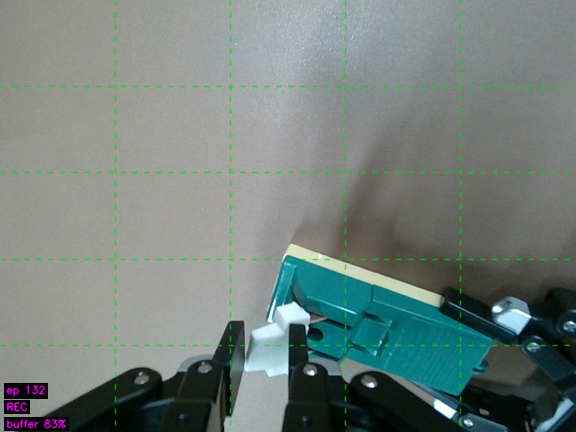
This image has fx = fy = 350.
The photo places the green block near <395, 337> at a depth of nineteen centimetres.
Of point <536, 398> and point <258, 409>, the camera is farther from point <258, 409>.
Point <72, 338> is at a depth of twenty-nine centimetres.
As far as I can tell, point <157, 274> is twenty-five centimetres from the camera.
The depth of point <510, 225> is eighteen centimetres.
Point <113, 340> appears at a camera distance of twenty-eight centimetres.
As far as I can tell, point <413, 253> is twenty centimetres from the camera.
